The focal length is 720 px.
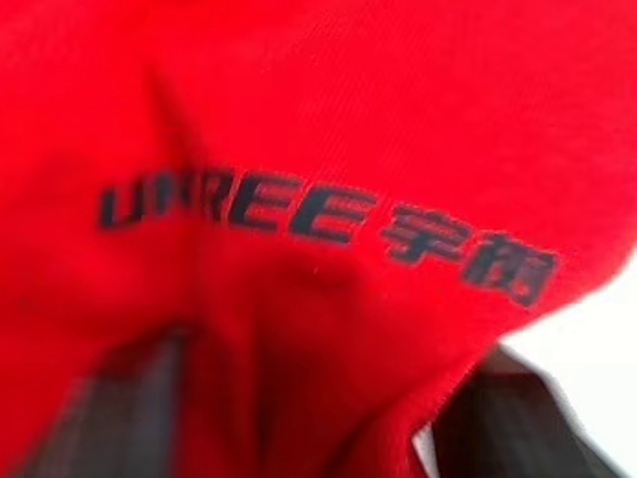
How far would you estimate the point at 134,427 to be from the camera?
68 mm

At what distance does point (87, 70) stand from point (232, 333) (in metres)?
0.036

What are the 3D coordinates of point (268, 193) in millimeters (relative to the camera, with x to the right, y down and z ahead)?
(-6, -5, 81)

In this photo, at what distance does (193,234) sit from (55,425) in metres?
0.029

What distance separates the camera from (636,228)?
0.249 ft

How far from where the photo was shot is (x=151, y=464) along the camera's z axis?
66 mm

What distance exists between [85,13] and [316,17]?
0.089 ft

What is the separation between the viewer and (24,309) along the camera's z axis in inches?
3.52

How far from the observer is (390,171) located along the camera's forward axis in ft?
0.255

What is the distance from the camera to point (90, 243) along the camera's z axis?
0.288 ft

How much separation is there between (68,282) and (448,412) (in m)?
0.048

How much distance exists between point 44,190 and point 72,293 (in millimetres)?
13

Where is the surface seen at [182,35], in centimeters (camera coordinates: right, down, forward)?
(-1.6, -2.4, 8.4)

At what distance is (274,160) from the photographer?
0.080m

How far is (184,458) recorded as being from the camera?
0.086 metres

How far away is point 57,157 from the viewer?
3.35 inches

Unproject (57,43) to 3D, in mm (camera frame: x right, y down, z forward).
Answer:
(-30, -23, 82)

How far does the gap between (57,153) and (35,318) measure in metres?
0.022
